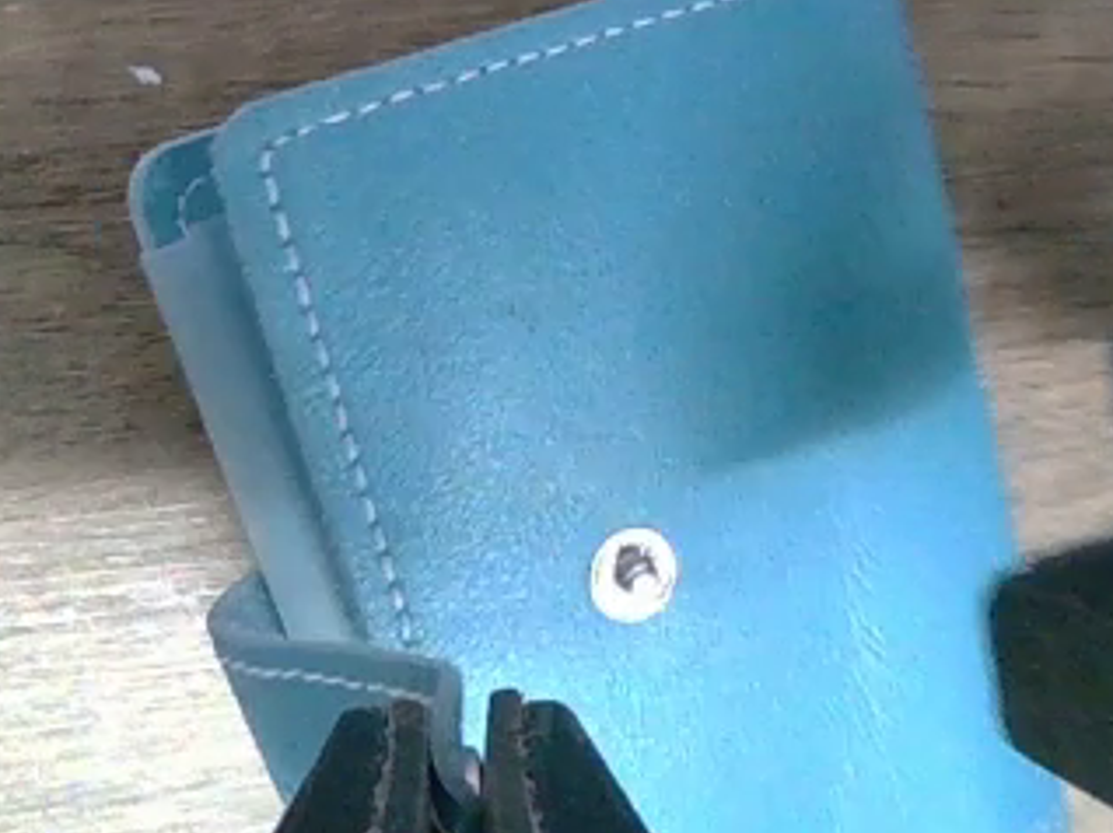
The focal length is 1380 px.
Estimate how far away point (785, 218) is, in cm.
12.9
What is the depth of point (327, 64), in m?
0.140
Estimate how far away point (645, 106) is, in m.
0.124
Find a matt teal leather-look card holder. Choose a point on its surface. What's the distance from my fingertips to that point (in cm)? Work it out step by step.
Where the fingertips would meet: pixel (460, 788), depth ≈ 9.5 cm
Matt teal leather-look card holder: pixel (565, 313), depth ≈ 12.4 cm
Forward = object depth - fingertip depth = 12.4 - 9.5 = 2.9 cm
Right of the fingertips ≈ 1.0 cm
Down from the fingertips ≈ -3.2 cm
Straight-line distance = √(forward² + right² + down²) = √(2.9² + 1.0² + (-3.2)²) = 4.4 cm
